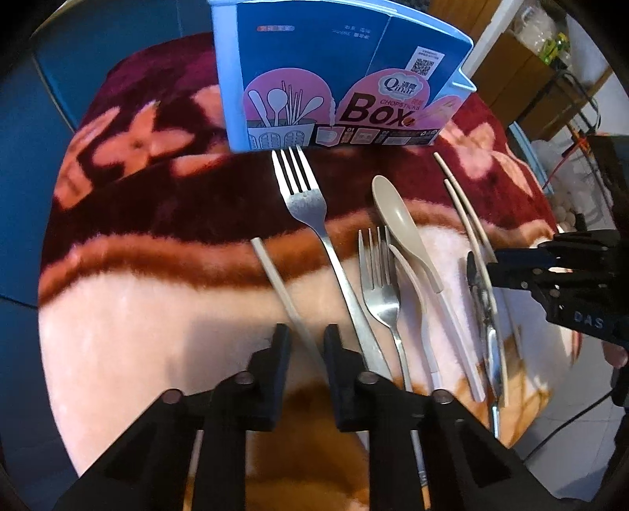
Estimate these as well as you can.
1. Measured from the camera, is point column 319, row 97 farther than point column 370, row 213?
No.
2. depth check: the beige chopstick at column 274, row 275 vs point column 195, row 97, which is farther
I think point column 195, row 97.
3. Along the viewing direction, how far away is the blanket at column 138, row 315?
The depth is 4.4 inches.
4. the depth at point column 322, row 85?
4.0 inches.
